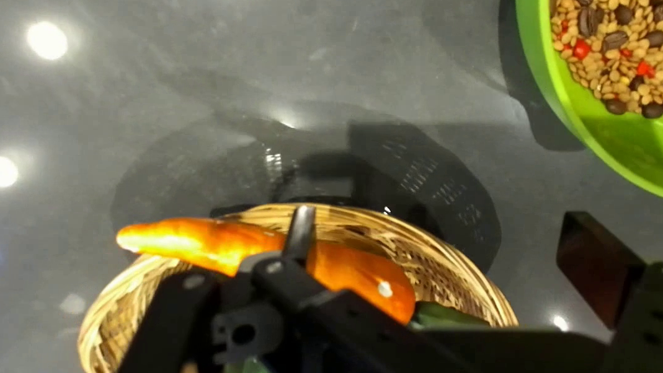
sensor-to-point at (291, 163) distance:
28.0 cm
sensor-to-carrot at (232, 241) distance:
20.5 cm
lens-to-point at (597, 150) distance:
17.0 cm
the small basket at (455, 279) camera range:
24.3 cm
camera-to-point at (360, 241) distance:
23.9 cm
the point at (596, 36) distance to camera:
21.5 cm
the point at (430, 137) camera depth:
26.6 cm
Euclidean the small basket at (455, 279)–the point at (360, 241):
5.6 cm
